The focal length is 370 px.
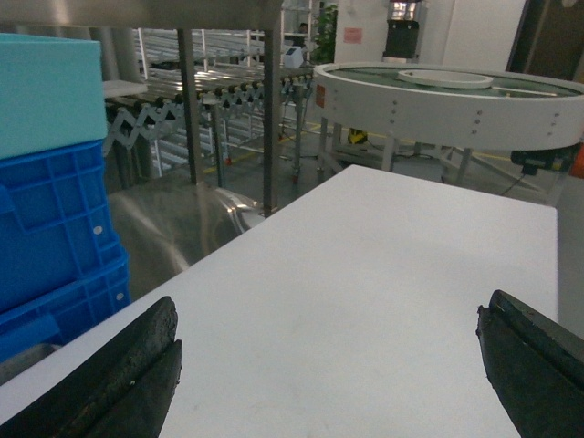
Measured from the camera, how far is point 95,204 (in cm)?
44.1

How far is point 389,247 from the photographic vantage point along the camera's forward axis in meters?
0.641

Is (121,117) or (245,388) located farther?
(121,117)

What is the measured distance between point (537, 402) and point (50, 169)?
445 mm

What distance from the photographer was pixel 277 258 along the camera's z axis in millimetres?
600

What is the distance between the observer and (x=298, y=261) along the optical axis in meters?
0.594

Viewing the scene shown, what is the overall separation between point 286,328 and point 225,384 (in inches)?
4.17

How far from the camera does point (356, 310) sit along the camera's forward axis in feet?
1.618

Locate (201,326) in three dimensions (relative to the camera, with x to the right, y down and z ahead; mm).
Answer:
(-123, 122, 458)

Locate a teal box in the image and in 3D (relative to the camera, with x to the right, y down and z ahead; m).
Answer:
(46,90), at (-0.247, -0.134, 0.357)

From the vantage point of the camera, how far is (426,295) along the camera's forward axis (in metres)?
0.528

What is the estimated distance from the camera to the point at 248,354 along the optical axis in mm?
422

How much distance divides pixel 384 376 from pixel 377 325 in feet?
0.263

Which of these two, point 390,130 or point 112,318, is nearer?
point 112,318

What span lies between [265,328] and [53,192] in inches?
11.22

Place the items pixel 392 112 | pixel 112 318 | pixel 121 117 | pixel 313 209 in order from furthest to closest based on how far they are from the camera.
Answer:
1. pixel 392 112
2. pixel 121 117
3. pixel 313 209
4. pixel 112 318

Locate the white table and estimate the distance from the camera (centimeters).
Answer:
(382, 274), 57.0 centimeters

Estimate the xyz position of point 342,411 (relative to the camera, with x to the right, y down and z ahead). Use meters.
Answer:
(0.042, 0.180, 0.361)

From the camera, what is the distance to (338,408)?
364mm
